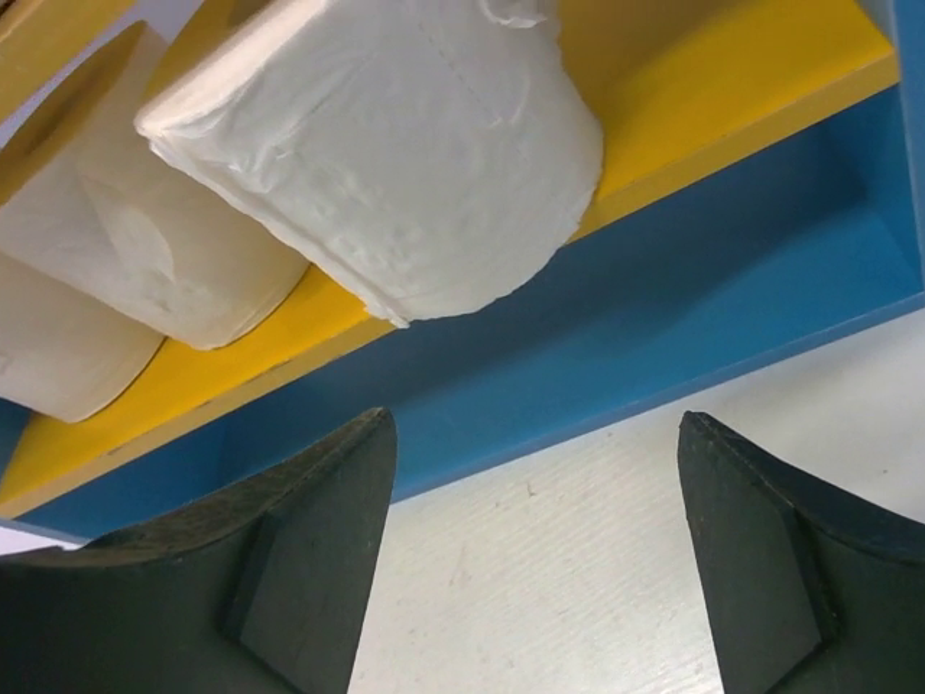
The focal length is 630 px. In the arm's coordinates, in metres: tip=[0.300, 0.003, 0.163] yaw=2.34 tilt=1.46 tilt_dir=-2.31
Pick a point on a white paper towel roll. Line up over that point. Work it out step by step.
White paper towel roll: at (83, 208)
Going straight down, the gripper lands at: (735, 569)
Gap right in the image ≈ -0.160 m
Gap up in the image ≈ 0.101 m
Image right, in the arm's axes = (cos(yaw), sin(yaw)) = (cos(2.34), sin(2.34)) = (-0.696, 0.718)
Image up, in the arm's axes = (-sin(yaw), cos(yaw)) = (-0.718, -0.696)
Move = gap right × image right + gap up × image up = -0.160 × (-0.696, 0.718) + 0.101 × (-0.718, -0.696) = (0.039, -0.185) m
Goal = tip + move = (0.300, 0.003) + (0.039, -0.185) = (0.339, -0.182) m
Length of the move = √(0.039² + (-0.185)²) = 0.189 m
Lined up already (within 0.02 m)? 0.189 ≥ 0.02, so no
